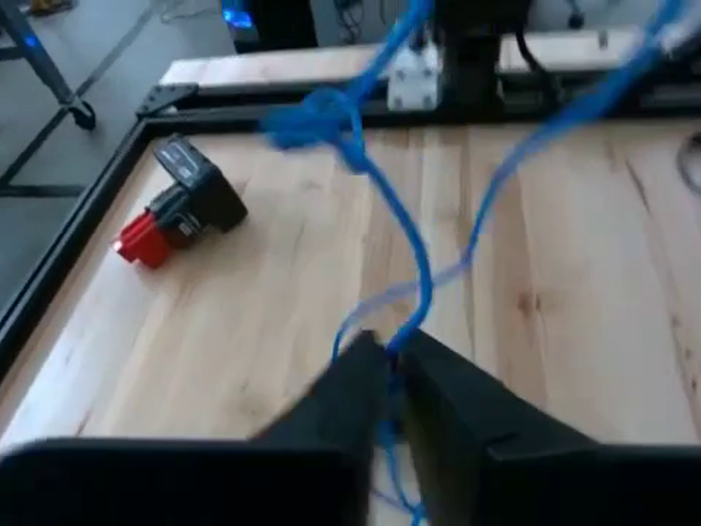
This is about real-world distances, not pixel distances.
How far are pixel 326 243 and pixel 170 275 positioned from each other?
0.457ft

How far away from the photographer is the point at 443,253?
0.387m

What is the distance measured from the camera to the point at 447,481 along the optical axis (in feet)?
0.231

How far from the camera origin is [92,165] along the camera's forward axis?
1.901 m

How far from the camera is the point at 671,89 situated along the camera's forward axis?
45.4 centimetres

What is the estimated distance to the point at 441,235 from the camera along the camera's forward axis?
0.400 meters

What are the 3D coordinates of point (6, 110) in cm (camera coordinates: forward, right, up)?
(229.8, -171.0, 75.9)

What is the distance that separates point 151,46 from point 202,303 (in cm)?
264.1

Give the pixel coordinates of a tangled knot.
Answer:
(326,119)

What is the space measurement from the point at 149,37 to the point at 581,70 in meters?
2.736

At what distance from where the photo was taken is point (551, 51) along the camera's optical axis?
543 millimetres

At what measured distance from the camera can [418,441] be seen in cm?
8.6

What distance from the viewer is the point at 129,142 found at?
52.6 centimetres

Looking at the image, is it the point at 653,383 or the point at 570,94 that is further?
the point at 570,94

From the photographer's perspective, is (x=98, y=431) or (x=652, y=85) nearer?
(x=98, y=431)

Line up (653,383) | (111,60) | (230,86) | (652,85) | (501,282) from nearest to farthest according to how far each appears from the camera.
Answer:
(653,383) < (501,282) < (652,85) < (230,86) < (111,60)

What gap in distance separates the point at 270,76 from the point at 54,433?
455 millimetres

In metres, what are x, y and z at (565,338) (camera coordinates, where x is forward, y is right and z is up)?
(0.326, 0.148, -0.052)

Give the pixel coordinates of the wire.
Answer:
(421, 297)
